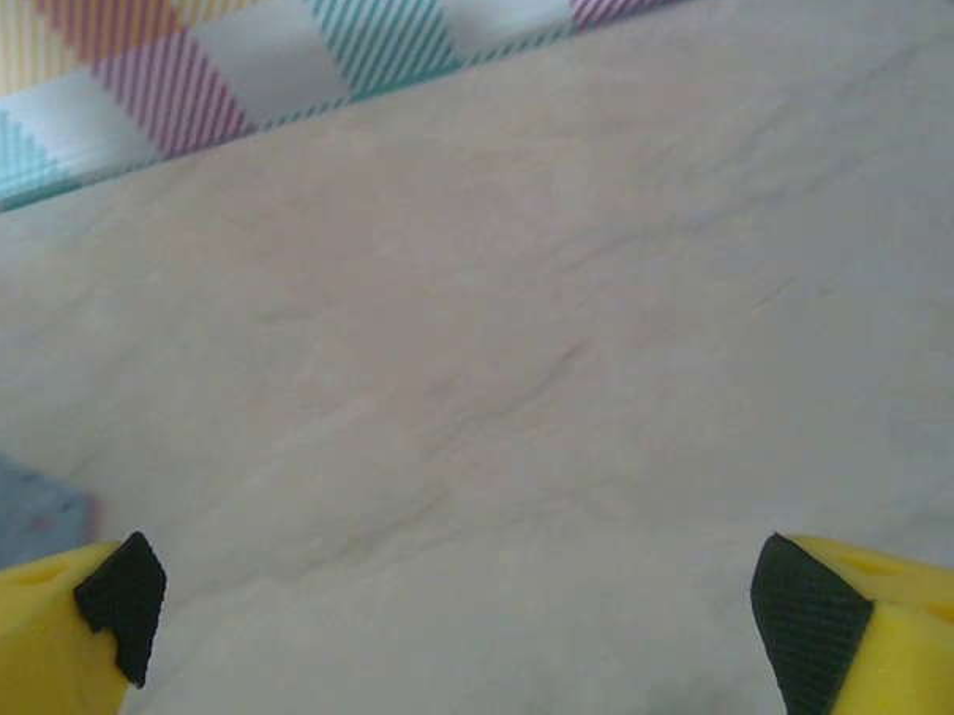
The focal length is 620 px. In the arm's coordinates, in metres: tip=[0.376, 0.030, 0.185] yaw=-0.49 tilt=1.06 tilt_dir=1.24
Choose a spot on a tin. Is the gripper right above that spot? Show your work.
Tin: pixel (7, 512)
Where the gripper would land: (579, 675)
Gap right in the image ≈ -0.247 m
Gap up in the image ≈ 0.068 m
Image right, in the arm's axes = (cos(yaw), sin(yaw)) = (cos(-0.49), sin(-0.49)) = (0.882, -0.471)
Image up, in the arm's axes = (-sin(yaw), cos(yaw)) = (0.471, 0.882)
Move = gap right * image right + gap up * image up = -0.247 * (0.882, -0.471) + 0.068 * (0.471, 0.882) = (-0.186, 0.176) m
Goal = tip + move = (0.376, 0.030) + (-0.186, 0.176) = (0.190, 0.206) m
Length of the move = sqrt((-0.186)^2 + 0.176^2) = 0.256 m
Lined up (within 0.02 m)? 0.256 >= 0.02, so no
